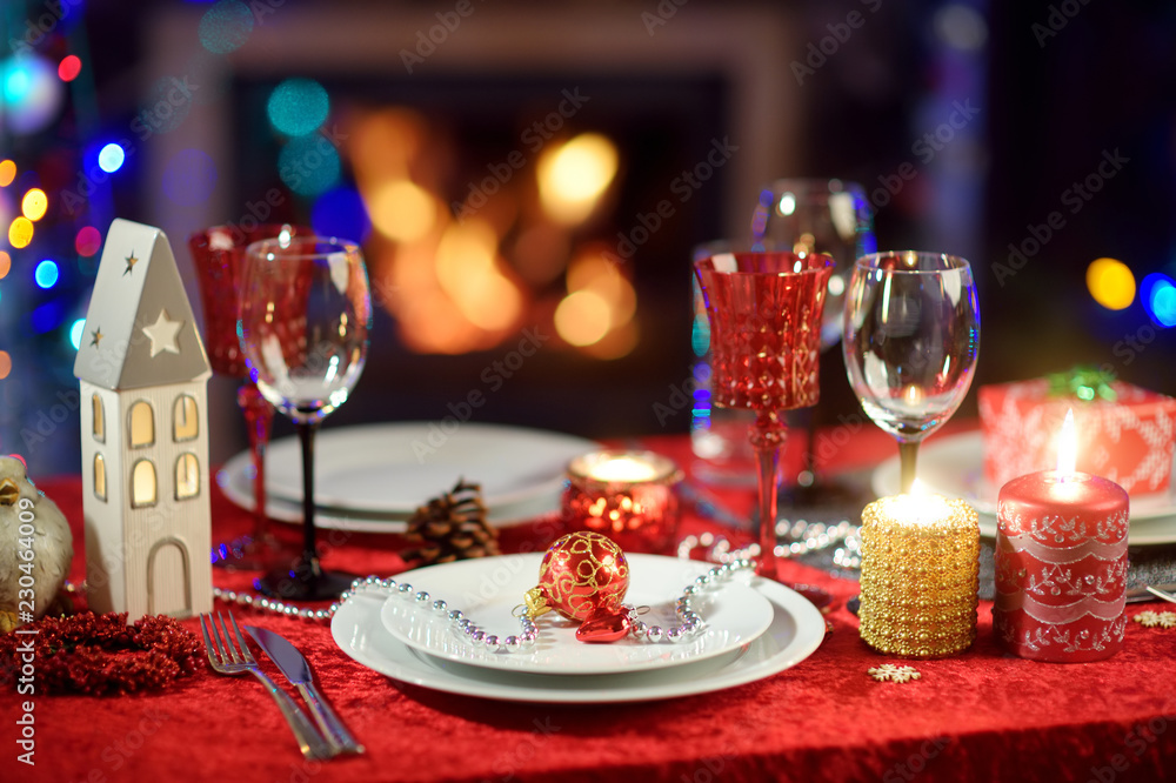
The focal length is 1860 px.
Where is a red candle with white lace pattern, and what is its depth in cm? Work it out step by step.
Position in the image: (1061, 564)
Opposite edges: (1058, 661), (1068, 416)
Size in the image = √((1068 - 1058)² + (661 - 416)²) = 245 px
True size ≈ 13.2 cm
Depth = focal length · true size / size in the image = 1860 · 13.2 / 245 = 100.2 cm
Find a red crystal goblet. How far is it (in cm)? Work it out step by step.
Position in the image: (231, 362)
Opposite edges: (226, 226), (256, 569)
Size in the image = √((256 - 226)² + (569 - 226)²) = 344 px
True size ≈ 22.1 cm
Depth = focal length · true size / size in the image = 1860 · 22.1 / 344 = 119.5 cm
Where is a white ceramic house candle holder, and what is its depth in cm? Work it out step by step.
Position in the image: (145, 432)
Opposite edges: (134, 223), (152, 611)
Size in the image = √((152 - 134)² + (611 - 223)²) = 388 px
True size ≈ 22.0 cm
Depth = focal length · true size / size in the image = 1860 · 22.0 / 388 = 105.5 cm
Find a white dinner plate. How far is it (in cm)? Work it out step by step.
Position in the image: (585, 690)
Opposite edges: (348, 655), (817, 644)
Size in the image = √((817 - 348)² + (655 - 644)²) = 469 px
True size ≈ 24.1 cm
Depth = focal length · true size / size in the image = 1860 · 24.1 / 469 = 95.6 cm
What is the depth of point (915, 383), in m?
1.056
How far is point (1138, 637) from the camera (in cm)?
103.9
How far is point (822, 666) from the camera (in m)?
0.999
